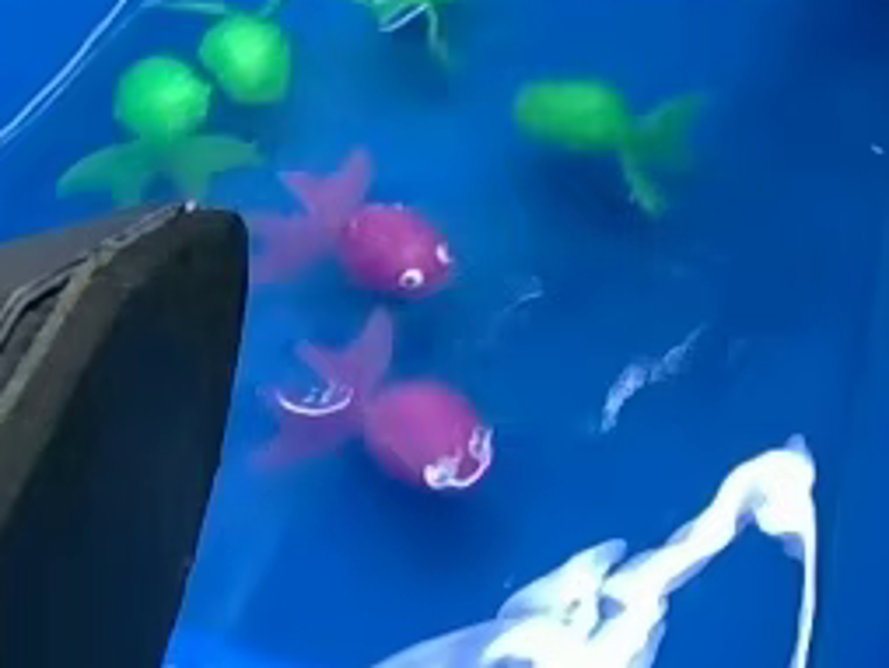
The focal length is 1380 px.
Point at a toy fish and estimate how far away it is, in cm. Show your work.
Pixel: (582, 117)
Edge pixels: (528, 134), (688, 157)
Apparent size = sqrt((688 - 528)^2 + (157 - 134)^2) = 162 px
True size: about 3.3 cm
Depth = focal length * true size / apparent size = 1380 * 3.3 / 162 = 28.1 cm
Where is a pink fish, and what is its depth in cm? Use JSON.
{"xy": [397, 257], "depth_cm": 24.7}
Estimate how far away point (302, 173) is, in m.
0.266
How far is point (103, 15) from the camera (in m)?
0.269
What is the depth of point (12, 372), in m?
0.068
